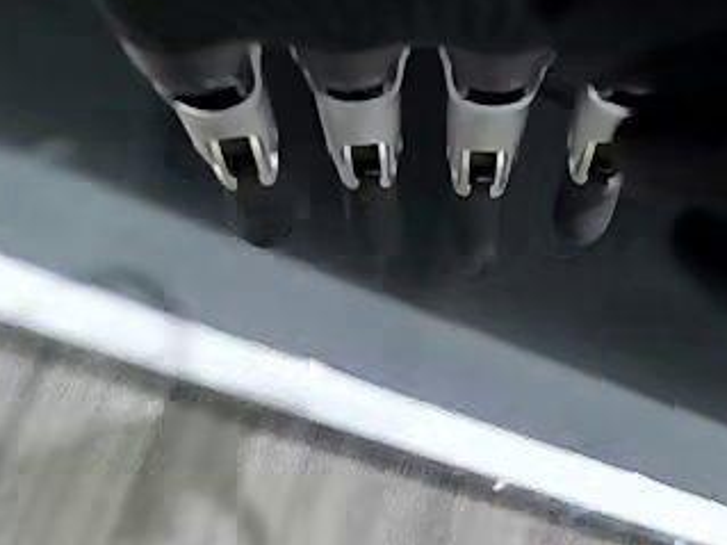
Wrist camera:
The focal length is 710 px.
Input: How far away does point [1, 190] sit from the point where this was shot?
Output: 51.6 centimetres.
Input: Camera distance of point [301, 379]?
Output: 50.2 centimetres.
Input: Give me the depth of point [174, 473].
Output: Estimated at 60.8 centimetres.
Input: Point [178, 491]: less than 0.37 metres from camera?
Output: No
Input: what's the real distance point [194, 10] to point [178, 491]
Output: Somewhere around 58.1 centimetres.
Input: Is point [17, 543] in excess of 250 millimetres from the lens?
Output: Yes
